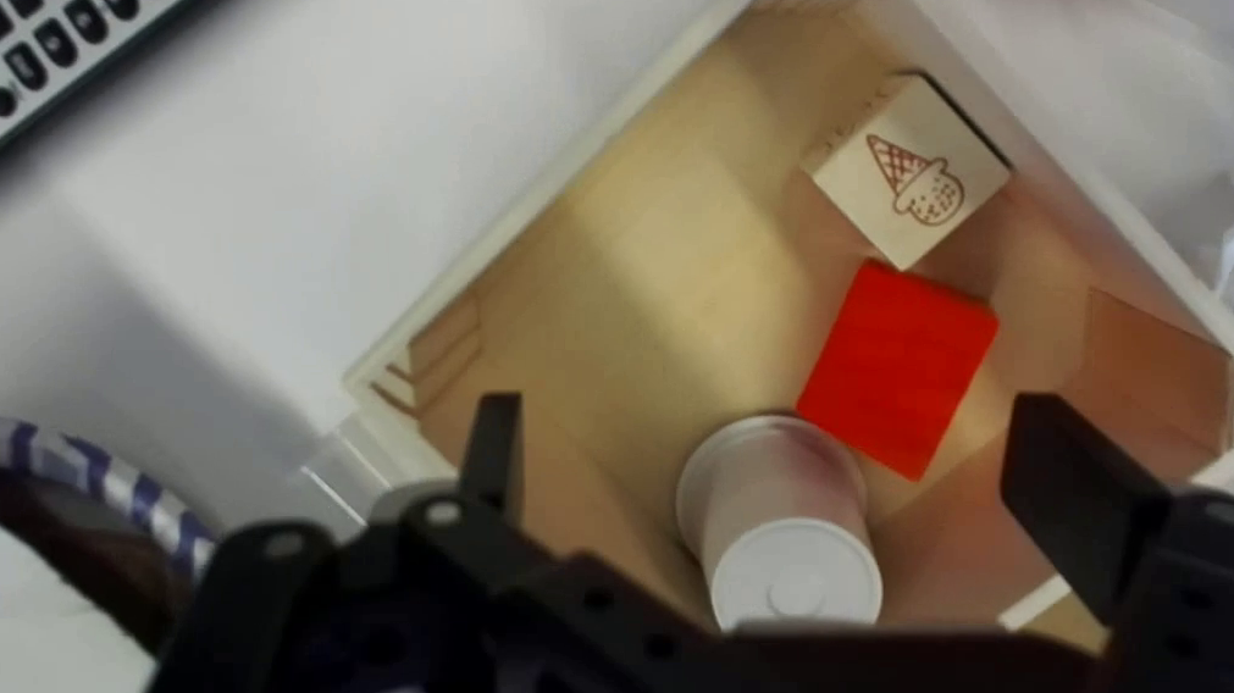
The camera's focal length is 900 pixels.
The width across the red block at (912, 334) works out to 3 centimeters.
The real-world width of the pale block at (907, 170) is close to 3 centimeters.
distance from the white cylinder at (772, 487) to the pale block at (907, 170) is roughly 8 centimeters
